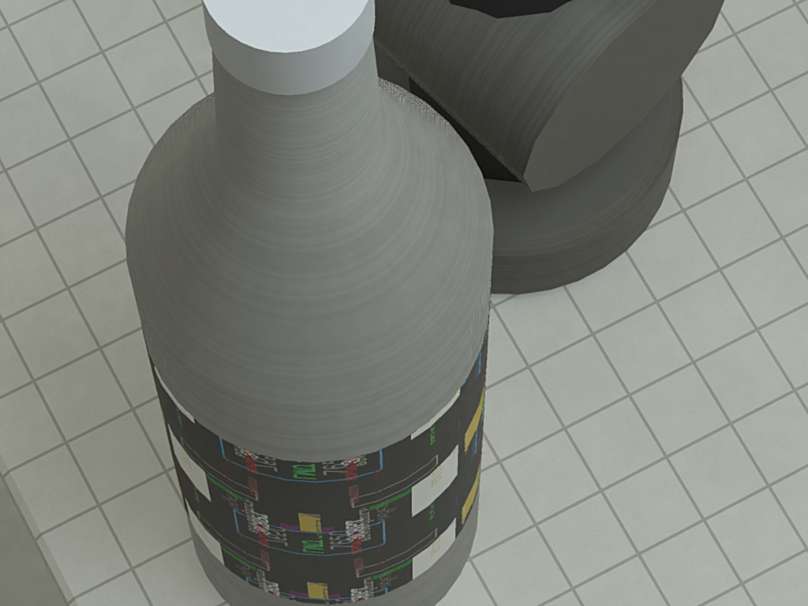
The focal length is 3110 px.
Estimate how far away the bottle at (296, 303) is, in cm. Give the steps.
Real size ≈ 7.4 cm
Opposite edges: (136, 303), (489, 303)
Apparent size = 489 - 136 = 353 px
Depth = focal length * real size / apparent size = 3110 * 7.4 / 353 = 65.2 cm
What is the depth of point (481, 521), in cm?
81.1
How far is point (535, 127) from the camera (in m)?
0.728
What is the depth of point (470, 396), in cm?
68.3
